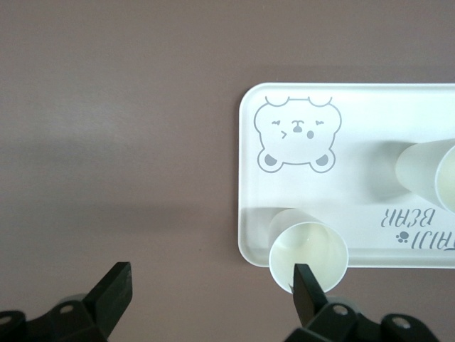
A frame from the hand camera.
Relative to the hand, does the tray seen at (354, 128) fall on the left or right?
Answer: Should be right.
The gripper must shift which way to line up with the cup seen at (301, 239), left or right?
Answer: Right, I think.
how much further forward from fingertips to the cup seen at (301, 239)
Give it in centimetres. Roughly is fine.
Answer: Approx. 18 centimetres.
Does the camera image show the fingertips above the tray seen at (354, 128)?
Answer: No.
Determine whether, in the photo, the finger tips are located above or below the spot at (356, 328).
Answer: In the photo, the finger tips are above the spot at (356, 328).
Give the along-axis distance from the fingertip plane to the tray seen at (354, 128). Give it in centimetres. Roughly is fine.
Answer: 17 centimetres or so.
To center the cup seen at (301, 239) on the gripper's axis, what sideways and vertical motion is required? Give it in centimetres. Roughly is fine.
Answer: The gripper should go 10 centimetres to the right and 4 centimetres down.
